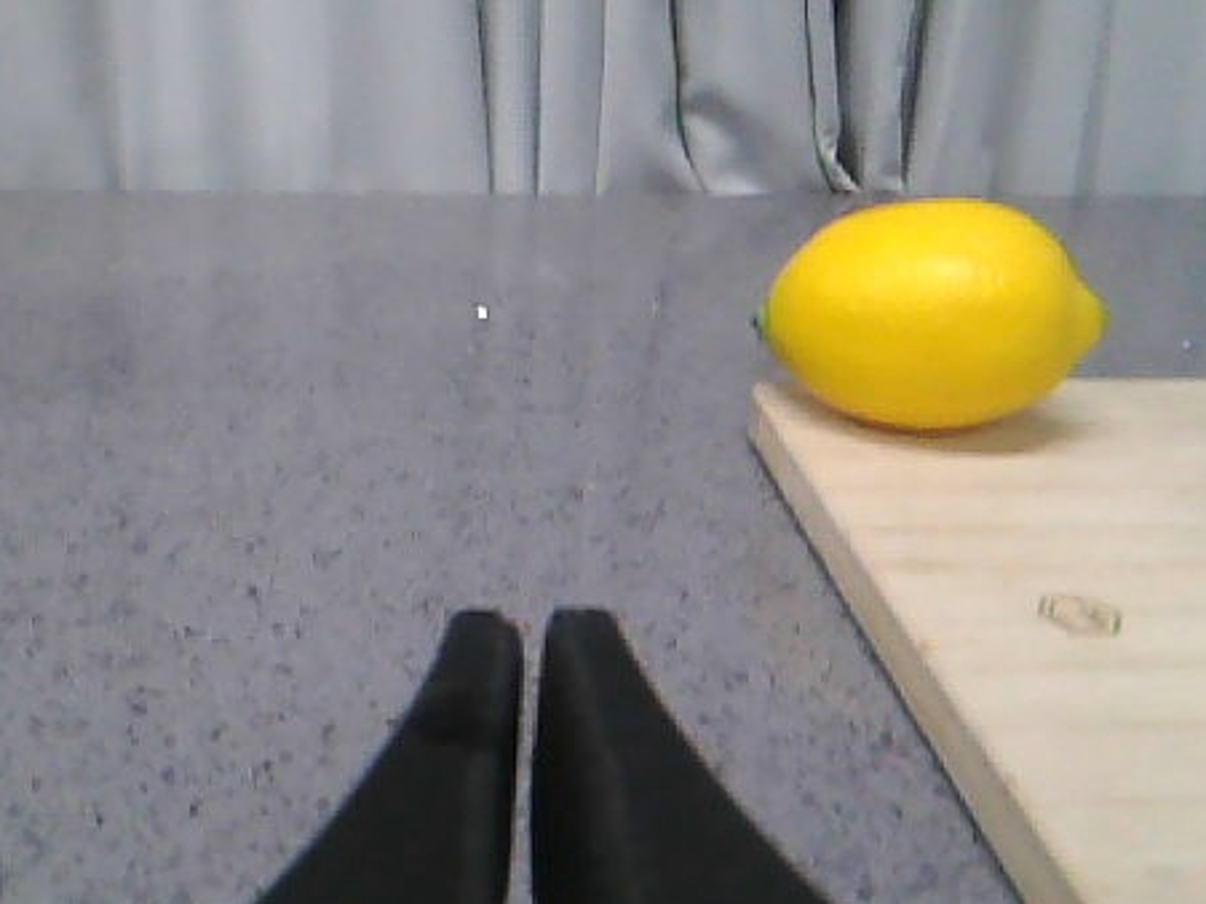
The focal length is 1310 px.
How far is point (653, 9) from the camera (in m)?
0.69
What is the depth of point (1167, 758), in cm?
24.2
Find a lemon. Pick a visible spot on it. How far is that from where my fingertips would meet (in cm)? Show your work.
Where the fingertips would meet: pixel (529, 703), depth: about 11.6 cm
Lemon: pixel (926, 314), depth: about 34.6 cm
Forward = object depth - fingertip depth = 34.6 - 11.6 = 23.0 cm
Right of the fingertips: about 10.3 cm
Down from the fingertips: about -3.7 cm
Straight-line distance = sqrt(forward^2 + right^2 + down^2) = sqrt(23.0^2 + 10.3^2 + (-3.7)^2) = 25.5 cm
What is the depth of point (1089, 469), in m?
0.36
